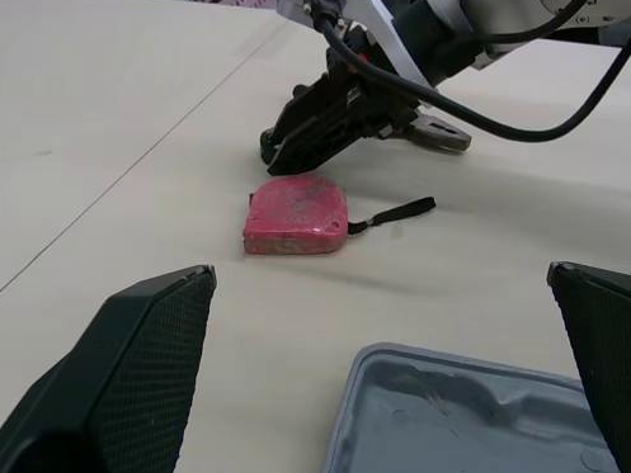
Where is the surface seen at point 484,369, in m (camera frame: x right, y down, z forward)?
(0.068, 0.054, 0.197)

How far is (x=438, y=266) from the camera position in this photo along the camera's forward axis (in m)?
0.282

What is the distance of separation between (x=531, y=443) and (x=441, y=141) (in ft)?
0.768

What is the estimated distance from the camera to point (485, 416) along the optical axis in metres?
0.201

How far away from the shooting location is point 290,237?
0.944 feet

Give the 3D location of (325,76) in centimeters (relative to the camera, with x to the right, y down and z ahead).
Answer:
(0.6, -10.0, 31.1)

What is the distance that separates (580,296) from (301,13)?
0.801ft

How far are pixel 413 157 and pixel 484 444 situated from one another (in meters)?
0.226

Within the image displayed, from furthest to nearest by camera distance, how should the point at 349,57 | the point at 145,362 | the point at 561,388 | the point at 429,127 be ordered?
the point at 429,127 > the point at 349,57 > the point at 561,388 > the point at 145,362

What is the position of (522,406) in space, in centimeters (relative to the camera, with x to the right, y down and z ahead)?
(8.3, 6.9, 19.5)

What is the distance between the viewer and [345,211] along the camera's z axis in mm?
303

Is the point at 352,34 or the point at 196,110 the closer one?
the point at 352,34

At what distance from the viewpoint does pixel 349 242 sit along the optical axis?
11.93 inches

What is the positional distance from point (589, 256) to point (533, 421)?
0.425 ft

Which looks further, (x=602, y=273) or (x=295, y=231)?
(x=295, y=231)

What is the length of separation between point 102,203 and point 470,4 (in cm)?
26.3

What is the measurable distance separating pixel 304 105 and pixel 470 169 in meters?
0.128

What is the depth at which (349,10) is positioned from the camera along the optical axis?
0.277 m

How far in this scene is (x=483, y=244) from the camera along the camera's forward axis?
0.967ft

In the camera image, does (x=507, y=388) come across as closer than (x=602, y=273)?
No

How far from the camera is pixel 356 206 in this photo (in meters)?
0.330

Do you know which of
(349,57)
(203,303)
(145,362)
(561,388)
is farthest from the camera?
(349,57)

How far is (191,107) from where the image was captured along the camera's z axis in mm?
446
